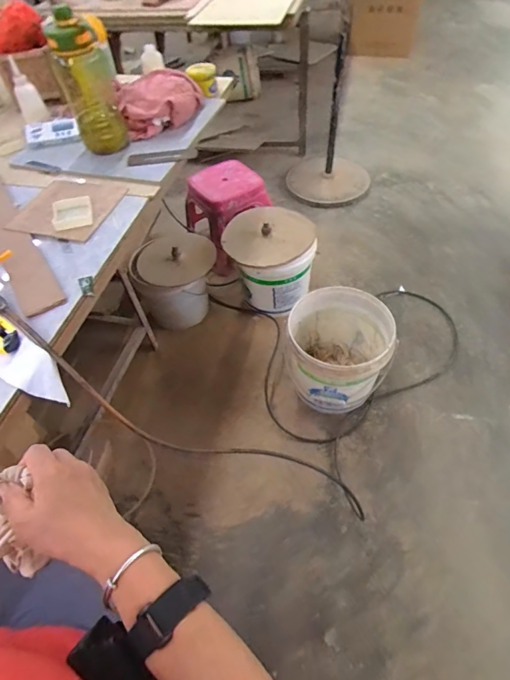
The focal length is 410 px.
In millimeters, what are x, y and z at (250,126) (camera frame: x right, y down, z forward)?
(-26, -1286, 2496)

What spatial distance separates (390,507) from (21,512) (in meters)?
1.032

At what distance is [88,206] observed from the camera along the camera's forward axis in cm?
83.3

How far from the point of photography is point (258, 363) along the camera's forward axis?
147.6 centimetres

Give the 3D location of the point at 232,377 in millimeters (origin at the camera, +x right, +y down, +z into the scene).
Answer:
(-80, 134, 1475)

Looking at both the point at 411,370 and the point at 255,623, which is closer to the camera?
the point at 255,623

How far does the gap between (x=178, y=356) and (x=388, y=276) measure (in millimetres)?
919

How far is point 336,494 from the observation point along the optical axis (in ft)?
3.743

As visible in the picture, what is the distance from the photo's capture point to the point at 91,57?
85.5cm

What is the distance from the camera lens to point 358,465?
47.67 inches

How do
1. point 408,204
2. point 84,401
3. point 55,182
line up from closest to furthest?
point 55,182, point 84,401, point 408,204

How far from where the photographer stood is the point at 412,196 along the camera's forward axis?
2.039m

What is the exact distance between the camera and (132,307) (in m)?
1.497

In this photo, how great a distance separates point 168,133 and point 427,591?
1.311 metres

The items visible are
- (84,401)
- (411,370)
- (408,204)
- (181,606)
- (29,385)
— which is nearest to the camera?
(181,606)

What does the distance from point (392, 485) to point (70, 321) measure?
0.956 meters

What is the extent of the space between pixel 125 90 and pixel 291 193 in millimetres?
1267

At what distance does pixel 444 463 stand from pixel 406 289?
2.395 ft

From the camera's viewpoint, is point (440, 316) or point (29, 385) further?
point (440, 316)

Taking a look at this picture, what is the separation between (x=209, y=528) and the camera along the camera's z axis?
1146 mm

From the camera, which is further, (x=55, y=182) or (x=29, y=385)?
(x=55, y=182)

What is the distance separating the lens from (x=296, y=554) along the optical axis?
108.6 centimetres

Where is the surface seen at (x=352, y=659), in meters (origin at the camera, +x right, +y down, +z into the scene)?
(0.225, 0.734, 0.951)
